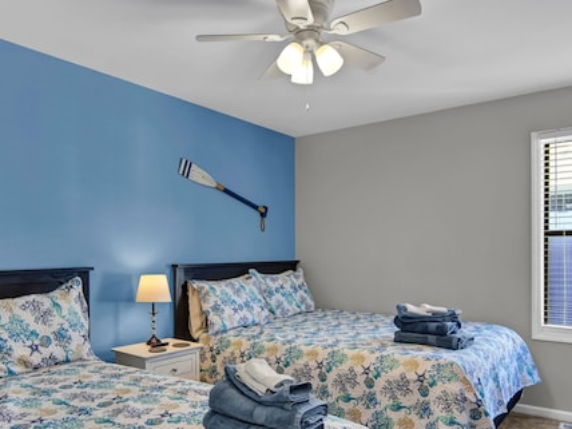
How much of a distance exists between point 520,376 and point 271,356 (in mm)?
1771

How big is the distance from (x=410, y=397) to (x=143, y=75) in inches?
107

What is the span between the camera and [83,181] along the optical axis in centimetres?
308

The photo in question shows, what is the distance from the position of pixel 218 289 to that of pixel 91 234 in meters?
1.06

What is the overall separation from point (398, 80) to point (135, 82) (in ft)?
6.32

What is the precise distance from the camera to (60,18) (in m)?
2.47

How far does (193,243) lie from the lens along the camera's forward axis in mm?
3858

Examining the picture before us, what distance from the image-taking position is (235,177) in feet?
14.3

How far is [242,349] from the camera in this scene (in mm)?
3222

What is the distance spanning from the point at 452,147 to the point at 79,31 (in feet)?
10.1

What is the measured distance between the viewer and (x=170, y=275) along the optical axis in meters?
3.63

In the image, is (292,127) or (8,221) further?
(292,127)

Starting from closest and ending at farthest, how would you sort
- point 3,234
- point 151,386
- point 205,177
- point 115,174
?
point 151,386, point 3,234, point 115,174, point 205,177

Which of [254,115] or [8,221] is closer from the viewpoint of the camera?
[8,221]

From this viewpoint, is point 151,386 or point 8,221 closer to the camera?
point 151,386

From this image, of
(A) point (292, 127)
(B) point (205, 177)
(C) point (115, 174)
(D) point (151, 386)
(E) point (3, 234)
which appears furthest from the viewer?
(A) point (292, 127)

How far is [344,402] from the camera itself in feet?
9.09

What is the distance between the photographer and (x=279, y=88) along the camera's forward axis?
3627 mm

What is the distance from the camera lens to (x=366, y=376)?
2.73 meters

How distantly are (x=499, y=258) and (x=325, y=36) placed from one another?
2397mm

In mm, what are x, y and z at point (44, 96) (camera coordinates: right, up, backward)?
(-1517, 735, -2904)

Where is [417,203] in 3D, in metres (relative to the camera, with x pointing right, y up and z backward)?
(1.20, 0.09, -4.33)

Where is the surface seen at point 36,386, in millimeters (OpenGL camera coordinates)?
(-1122, -775, -2001)
